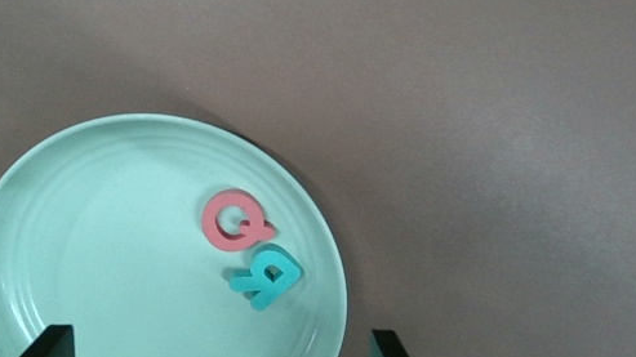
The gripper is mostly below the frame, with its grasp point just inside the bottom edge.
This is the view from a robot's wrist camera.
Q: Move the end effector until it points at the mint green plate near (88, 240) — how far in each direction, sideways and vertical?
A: 8.2 centimetres to the left, 1.1 centimetres up.
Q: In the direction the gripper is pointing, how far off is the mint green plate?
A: 11.4 centimetres.
